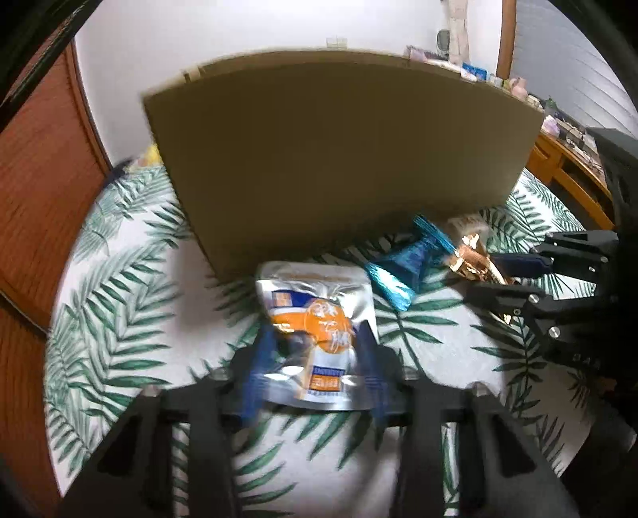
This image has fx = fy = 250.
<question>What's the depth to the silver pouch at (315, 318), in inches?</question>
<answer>5</answer>
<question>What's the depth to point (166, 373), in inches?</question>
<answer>5</answer>
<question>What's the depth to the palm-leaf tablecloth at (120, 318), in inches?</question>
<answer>5</answer>
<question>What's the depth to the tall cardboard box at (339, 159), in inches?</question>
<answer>4</answer>
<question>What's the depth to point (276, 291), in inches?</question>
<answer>5</answer>
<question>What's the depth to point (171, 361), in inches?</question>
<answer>5</answer>
